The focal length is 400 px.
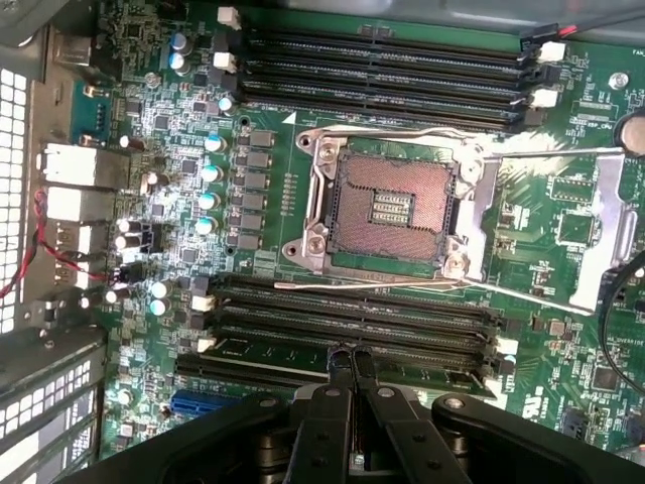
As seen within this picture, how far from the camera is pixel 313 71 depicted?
0.19 m

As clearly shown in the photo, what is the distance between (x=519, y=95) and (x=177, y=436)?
19.5 cm

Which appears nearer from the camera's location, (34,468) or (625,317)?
(34,468)

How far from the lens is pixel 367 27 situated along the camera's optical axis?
0.630 ft

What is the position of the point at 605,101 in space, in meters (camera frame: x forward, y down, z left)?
(0.189, -0.070, -0.137)

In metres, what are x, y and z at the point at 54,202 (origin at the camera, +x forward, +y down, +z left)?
(0.181, -0.020, 0.123)

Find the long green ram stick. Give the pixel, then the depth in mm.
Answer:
(287, 356), 191 mm

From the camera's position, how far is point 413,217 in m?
0.20

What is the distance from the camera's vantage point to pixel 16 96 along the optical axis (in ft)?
0.54

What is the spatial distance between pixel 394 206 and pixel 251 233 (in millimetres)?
74

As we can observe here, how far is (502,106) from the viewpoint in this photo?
0.618ft

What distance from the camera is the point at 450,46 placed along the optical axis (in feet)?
0.62

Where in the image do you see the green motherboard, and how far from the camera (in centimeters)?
[565, 191], 19.4 centimeters

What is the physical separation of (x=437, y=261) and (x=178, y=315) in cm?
13.7

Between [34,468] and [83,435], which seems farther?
[83,435]

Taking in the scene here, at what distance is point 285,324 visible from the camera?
205 millimetres

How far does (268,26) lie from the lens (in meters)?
0.19

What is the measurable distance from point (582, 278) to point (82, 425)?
244 millimetres
